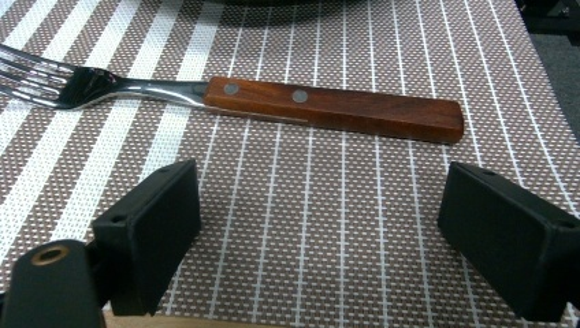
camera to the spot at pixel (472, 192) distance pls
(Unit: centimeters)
7.4 cm.

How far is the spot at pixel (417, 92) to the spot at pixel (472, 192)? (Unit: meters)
0.065 m.

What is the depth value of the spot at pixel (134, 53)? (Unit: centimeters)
14.0 cm.

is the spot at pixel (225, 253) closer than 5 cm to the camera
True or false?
False.

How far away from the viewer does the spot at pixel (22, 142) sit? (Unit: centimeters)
11.7 cm.

